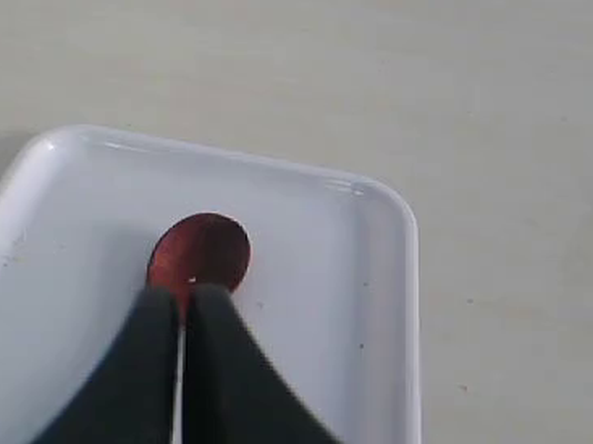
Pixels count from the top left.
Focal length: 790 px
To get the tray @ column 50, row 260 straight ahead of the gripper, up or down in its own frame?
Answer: down
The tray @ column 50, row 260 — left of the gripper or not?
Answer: yes
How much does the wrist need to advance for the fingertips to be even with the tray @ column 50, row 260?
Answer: 22.6 centimeters
